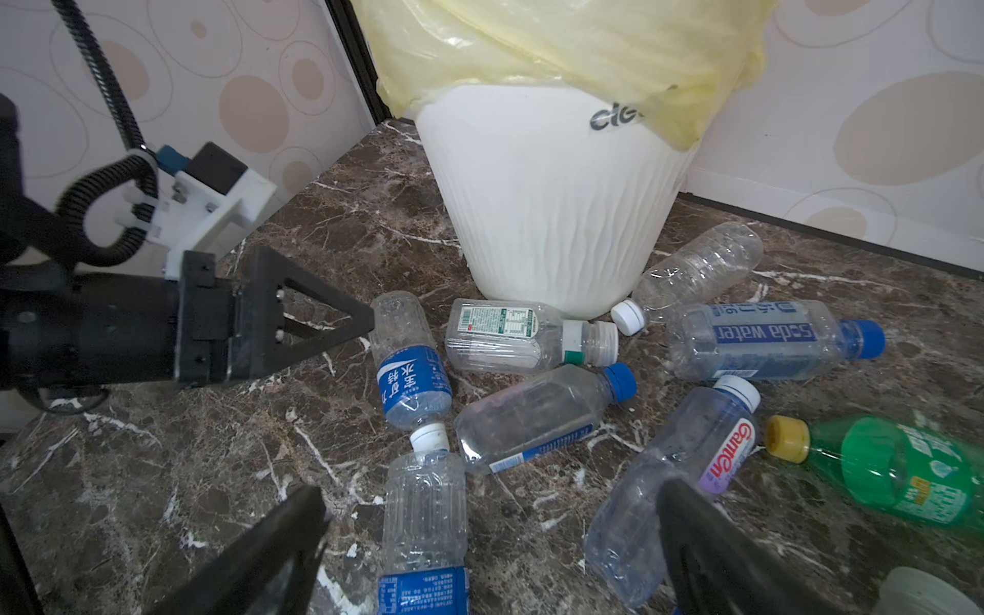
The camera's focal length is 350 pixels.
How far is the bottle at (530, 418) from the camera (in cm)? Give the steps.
True size ≈ 15.7 cm
Edges: (461, 447), (634, 377)
Size in pixels = √((634 − 461)² + (447 − 377)²) = 187 px
Depth = focal length × true size ÷ size in pixels = 350 × 15.7 ÷ 187 = 29.4 cm
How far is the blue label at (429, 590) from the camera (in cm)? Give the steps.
True size ≈ 6.0 cm
Edges: (378, 590), (468, 590)
Size in pixels = 468 − 378 = 90 px
Depth = focal length × true size ÷ size in pixels = 350 × 6.0 ÷ 90 = 23.3 cm
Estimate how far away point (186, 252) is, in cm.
17.8
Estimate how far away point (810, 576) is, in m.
0.246
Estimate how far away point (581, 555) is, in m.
0.272
